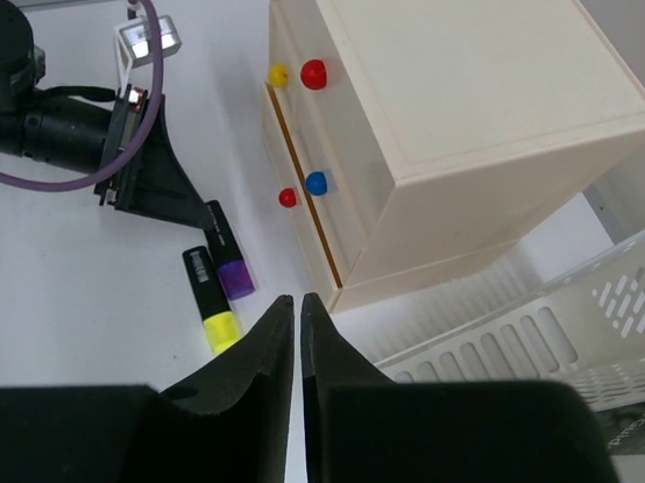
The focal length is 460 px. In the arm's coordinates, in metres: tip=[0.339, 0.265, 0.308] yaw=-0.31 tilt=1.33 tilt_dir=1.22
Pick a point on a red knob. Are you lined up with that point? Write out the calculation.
Red knob: at (314, 70)
Going straight down, the gripper lands at: (266, 409)
Gap right in the image ≈ 0.015 m
Gap up in the image ≈ 0.179 m
Image right, in the arm's axes = (cos(yaw), sin(yaw)) = (cos(-0.31), sin(-0.31)) = (0.952, -0.305)
Image up, in the arm's axes = (-sin(yaw), cos(yaw)) = (0.305, 0.952)
Move = gap right · image right + gap up · image up = 0.015 · (0.952, -0.305) + 0.179 · (0.305, 0.952) = (0.069, 0.166) m
Goal = tip + move = (0.339, 0.265) + (0.069, 0.166) = (0.408, 0.431) m
Length of the move = √(0.069² + 0.166²) = 0.180 m
Lined up (within 0.02 m)? 0.180 ≥ 0.02, so no
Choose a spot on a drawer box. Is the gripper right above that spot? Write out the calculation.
Drawer box: at (474, 103)
Going straight down, the gripper lands at: (266, 409)
Gap right in the image ≈ 0.097 m
Gap up in the image ≈ 0.129 m
Image right, in the arm's axes = (cos(yaw), sin(yaw)) = (cos(-0.31), sin(-0.31)) = (0.952, -0.305)
Image up, in the arm's axes = (-sin(yaw), cos(yaw)) = (0.305, 0.952)
Move = gap right · image right + gap up · image up = 0.097 · (0.952, -0.305) + 0.129 · (0.305, 0.952) = (0.132, 0.093) m
Goal = tip + move = (0.339, 0.265) + (0.132, 0.093) = (0.471, 0.358) m
Length of the move = √(0.132² + 0.093²) = 0.161 m
Lined up (within 0.02 m)? 0.161 ≥ 0.02, so no
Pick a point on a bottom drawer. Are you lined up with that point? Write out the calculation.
Bottom drawer: at (281, 143)
Going straight down, the gripper lands at: (266, 409)
Gap right in the image ≈ 0.003 m
Gap up in the image ≈ 0.243 m
Image right, in the arm's axes = (cos(yaw), sin(yaw)) = (cos(-0.31), sin(-0.31)) = (0.952, -0.305)
Image up, in the arm's axes = (-sin(yaw), cos(yaw)) = (0.305, 0.952)
Move = gap right · image right + gap up · image up = 0.003 · (0.952, -0.305) + 0.243 · (0.305, 0.952) = (0.077, 0.230) m
Goal = tip + move = (0.339, 0.265) + (0.077, 0.230) = (0.416, 0.495) m
Length of the move = √(0.077² + 0.230²) = 0.243 m
Lined up (within 0.02 m)? 0.243 ≥ 0.02, so no
